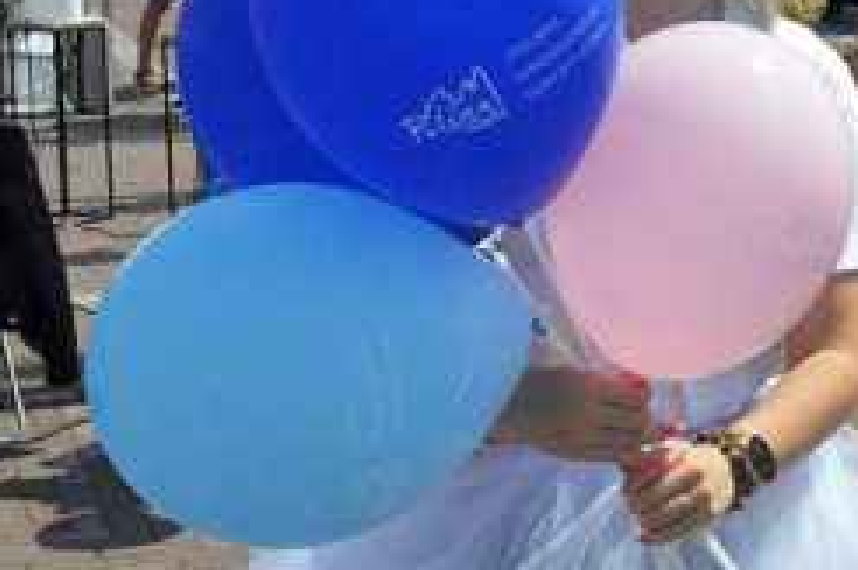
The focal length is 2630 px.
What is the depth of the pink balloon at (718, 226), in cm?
255.5
